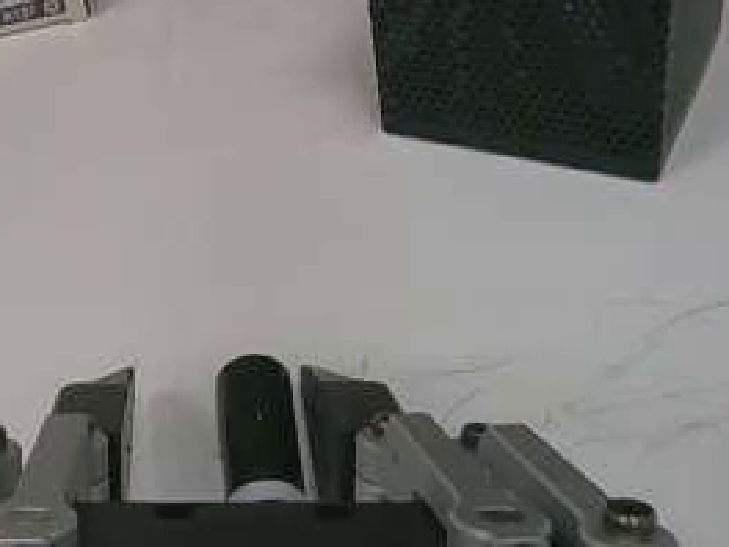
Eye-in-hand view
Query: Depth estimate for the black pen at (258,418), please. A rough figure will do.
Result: Approximately 21 centimeters.
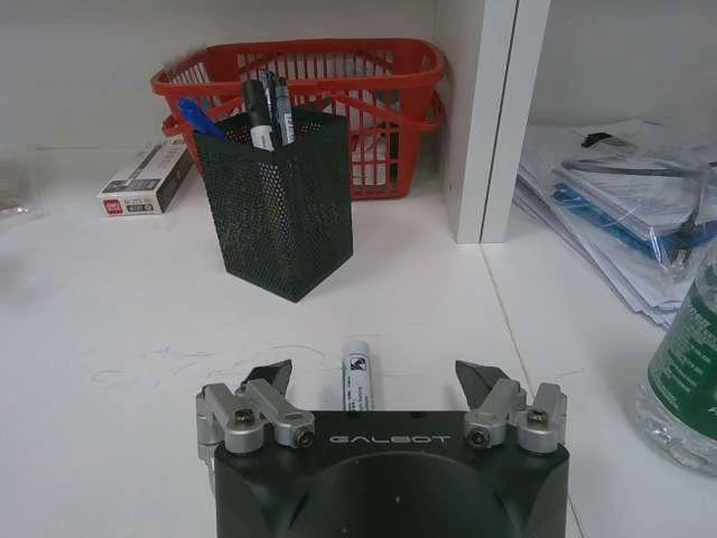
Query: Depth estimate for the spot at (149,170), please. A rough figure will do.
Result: Approximately 43 centimeters.
